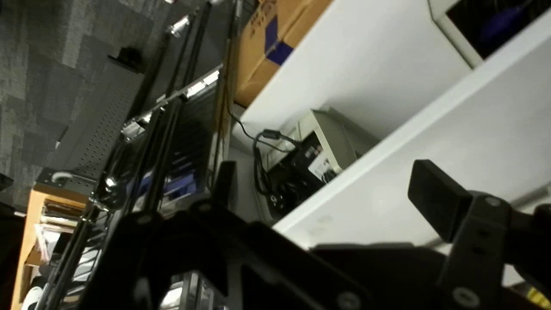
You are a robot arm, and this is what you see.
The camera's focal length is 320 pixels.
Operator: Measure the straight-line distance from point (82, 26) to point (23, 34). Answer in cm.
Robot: 32.1 centimetres
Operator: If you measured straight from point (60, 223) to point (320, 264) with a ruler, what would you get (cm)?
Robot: 122.0 centimetres
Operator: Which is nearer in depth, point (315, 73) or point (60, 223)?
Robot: Point (315, 73)
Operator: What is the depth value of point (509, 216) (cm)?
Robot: 11.4 centimetres
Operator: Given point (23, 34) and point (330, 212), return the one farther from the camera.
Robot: Point (23, 34)
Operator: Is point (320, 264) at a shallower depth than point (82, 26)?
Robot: Yes
